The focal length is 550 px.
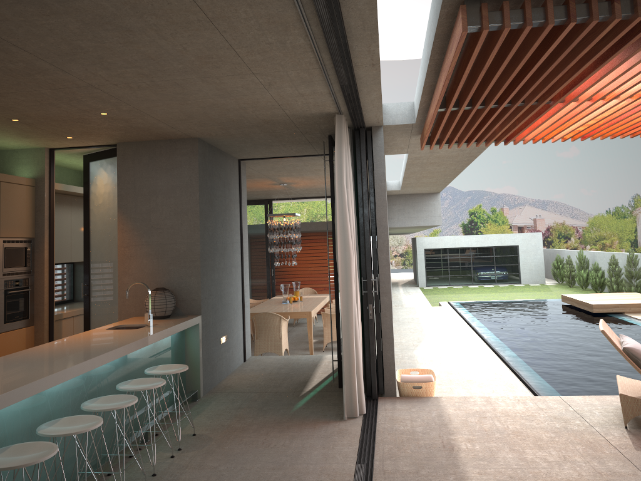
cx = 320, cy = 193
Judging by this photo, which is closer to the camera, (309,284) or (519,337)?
(519,337)

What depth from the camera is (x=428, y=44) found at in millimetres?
4007

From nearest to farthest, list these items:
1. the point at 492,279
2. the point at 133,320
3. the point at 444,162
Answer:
the point at 133,320, the point at 444,162, the point at 492,279

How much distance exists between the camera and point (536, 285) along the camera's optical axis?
2896 centimetres

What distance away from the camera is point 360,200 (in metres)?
6.14

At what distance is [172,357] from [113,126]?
8.18ft

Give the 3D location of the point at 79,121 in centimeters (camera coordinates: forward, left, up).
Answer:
(544, 237, 72)

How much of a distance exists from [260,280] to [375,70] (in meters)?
11.9

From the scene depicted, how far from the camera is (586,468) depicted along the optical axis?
3957 mm

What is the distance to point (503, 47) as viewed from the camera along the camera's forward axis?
11.5 feet

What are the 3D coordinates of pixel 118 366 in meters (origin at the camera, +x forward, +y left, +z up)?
(4.69, 1.71, -1.46)

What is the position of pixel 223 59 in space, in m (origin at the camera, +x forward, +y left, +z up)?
(3.81, 0.67, 0.93)

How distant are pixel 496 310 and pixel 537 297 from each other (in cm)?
967

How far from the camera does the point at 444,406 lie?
218 inches

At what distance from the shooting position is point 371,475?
3966 mm

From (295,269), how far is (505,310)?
720cm

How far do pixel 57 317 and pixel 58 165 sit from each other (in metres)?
2.32

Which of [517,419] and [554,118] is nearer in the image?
[517,419]

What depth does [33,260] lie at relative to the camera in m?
6.58

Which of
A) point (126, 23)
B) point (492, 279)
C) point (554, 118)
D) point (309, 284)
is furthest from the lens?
point (492, 279)

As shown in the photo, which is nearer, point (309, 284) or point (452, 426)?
point (452, 426)

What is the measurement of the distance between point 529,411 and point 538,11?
12.9 ft

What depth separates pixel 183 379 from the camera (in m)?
6.10
